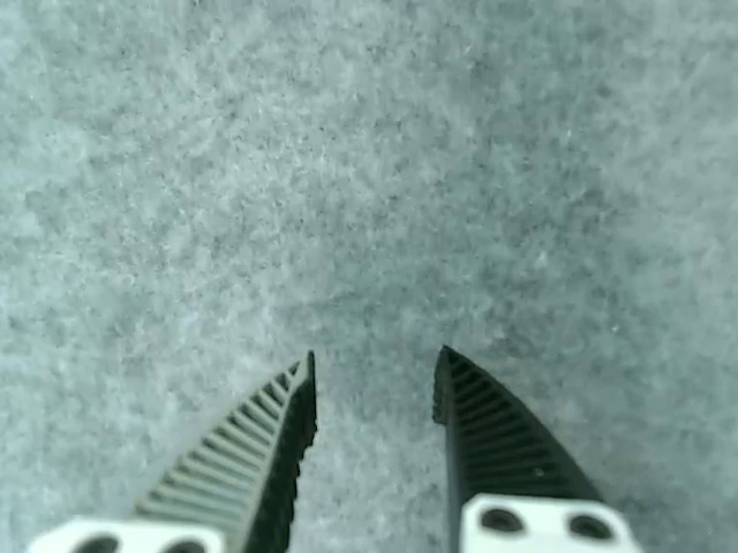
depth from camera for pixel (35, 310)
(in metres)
approx. 0.14 metres
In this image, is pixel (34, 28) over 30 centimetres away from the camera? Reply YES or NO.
NO
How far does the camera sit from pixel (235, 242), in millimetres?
approx. 145 millimetres
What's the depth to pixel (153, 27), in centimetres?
approx. 15 centimetres
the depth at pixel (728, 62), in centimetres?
approx. 15 centimetres
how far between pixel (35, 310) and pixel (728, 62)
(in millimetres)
approx. 205 millimetres
